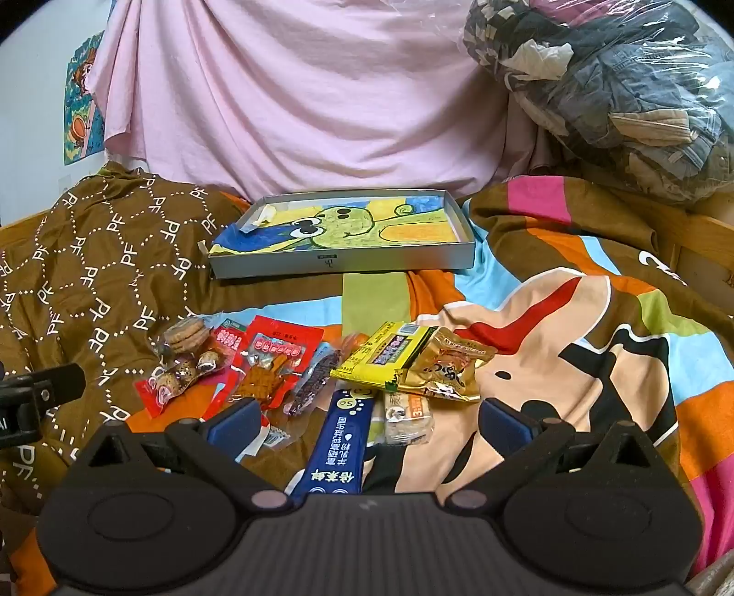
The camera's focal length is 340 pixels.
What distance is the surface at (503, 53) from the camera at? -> 14.4 in
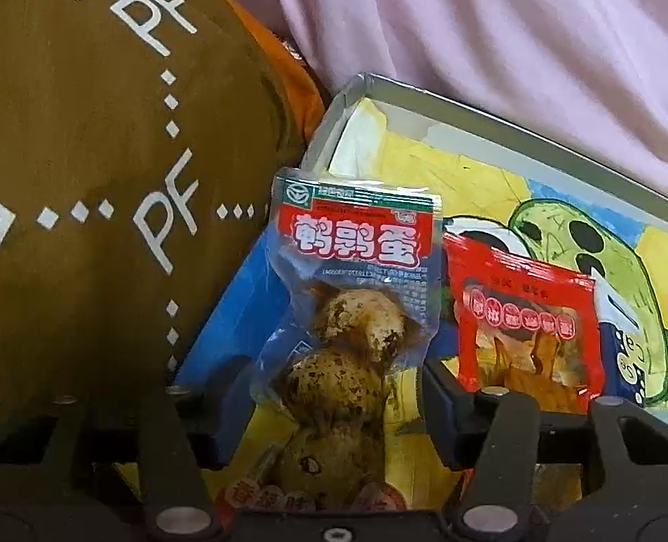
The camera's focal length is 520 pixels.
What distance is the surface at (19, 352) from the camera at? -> 4.5 in
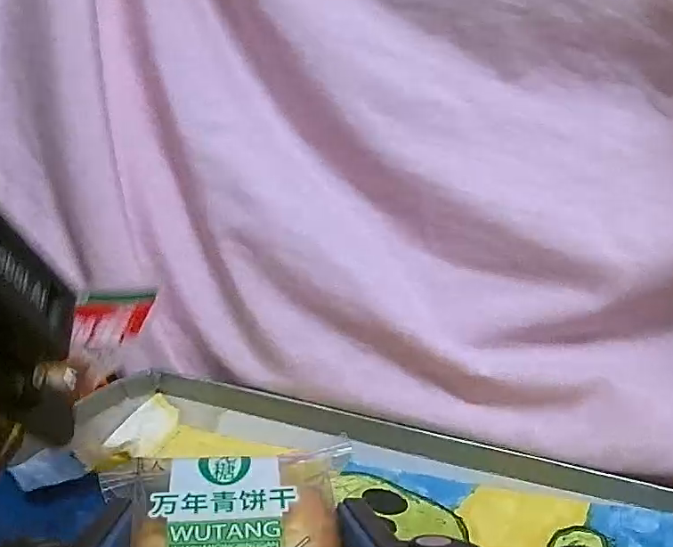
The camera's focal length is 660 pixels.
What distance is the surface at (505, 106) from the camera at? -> 16.3 in
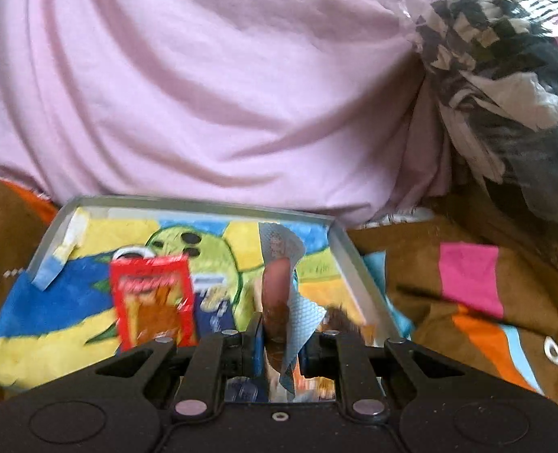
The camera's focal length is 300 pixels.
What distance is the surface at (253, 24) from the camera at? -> 13.3 in
